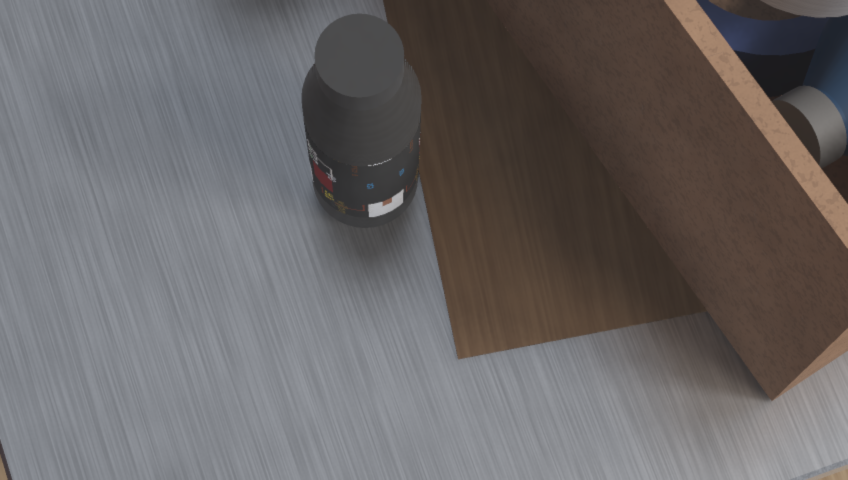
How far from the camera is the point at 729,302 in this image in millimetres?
701

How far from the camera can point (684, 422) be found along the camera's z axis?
72.3cm

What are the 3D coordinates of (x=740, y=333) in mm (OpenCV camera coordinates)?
(121, 36, 711)

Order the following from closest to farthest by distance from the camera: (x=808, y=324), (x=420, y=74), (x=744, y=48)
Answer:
(x=808, y=324), (x=744, y=48), (x=420, y=74)

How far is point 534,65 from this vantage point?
758 millimetres

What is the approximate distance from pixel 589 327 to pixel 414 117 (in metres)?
0.129

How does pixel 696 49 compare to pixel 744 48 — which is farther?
pixel 744 48

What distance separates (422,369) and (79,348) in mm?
135

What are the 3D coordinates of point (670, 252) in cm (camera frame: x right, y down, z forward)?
(9.8, 0.5, 73.4)

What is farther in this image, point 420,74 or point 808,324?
point 420,74

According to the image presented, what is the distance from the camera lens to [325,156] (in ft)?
2.194

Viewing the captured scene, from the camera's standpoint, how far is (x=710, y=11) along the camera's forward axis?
71.3 cm

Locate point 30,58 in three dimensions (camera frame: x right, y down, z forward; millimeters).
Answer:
(-161, -74, 760)

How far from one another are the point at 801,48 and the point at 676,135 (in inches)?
3.59

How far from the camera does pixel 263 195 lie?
745 mm

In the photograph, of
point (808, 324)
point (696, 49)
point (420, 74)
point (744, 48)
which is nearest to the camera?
point (696, 49)

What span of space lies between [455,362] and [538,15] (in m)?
0.139

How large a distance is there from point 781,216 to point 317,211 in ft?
0.702

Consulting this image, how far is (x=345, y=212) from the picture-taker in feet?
2.380

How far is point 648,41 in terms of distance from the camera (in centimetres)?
62.0

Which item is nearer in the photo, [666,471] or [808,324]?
[808,324]

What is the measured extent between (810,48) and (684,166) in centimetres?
8.9

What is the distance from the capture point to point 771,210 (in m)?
0.605
